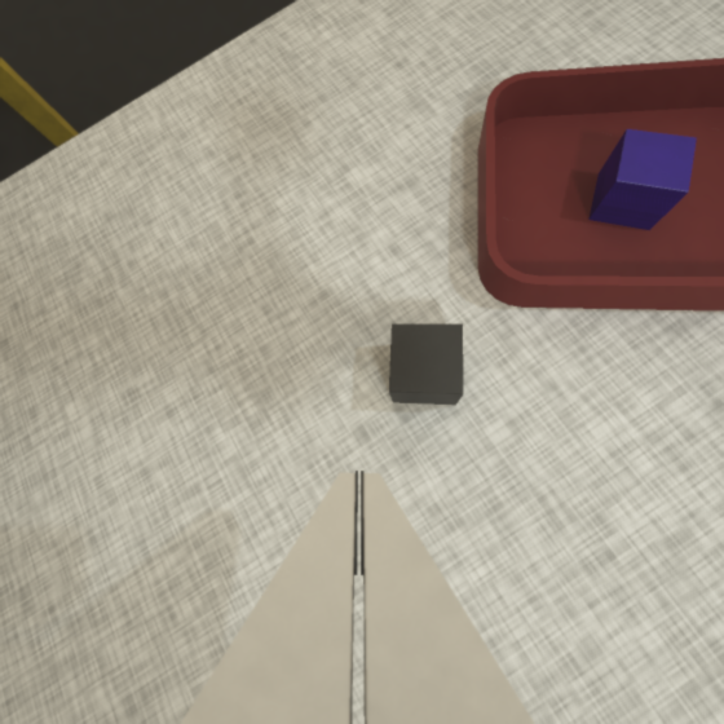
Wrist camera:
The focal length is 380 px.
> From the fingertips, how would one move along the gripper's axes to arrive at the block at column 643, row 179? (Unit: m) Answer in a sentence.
Relative to the gripper's fingertips, the block at column 643, row 179 is positioned 0.163 m right, 0.084 m up and 0.156 m forward.
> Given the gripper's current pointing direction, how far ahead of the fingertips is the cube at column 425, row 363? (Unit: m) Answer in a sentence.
To be level with the cube at column 425, row 363, the gripper must still advance 0.102 m.
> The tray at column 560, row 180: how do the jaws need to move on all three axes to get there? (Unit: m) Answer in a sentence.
Relative to the gripper's fingertips, the tray at column 560, row 180 is positioned 0.141 m right, 0.083 m up and 0.210 m forward.
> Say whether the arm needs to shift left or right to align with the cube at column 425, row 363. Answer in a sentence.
The lateral correction needed for the cube at column 425, row 363 is to the right.
